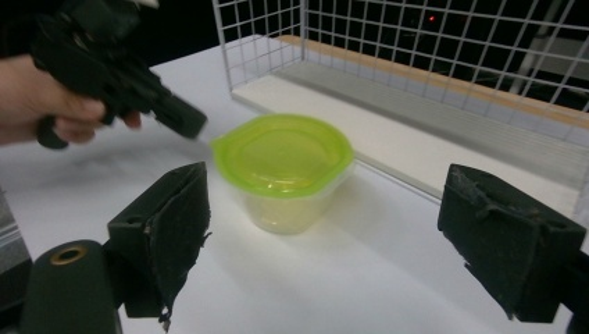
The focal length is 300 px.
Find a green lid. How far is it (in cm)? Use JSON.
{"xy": [282, 156], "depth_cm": 24.2}
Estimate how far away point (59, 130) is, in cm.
25.4
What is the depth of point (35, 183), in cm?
30.5
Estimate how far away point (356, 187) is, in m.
0.290
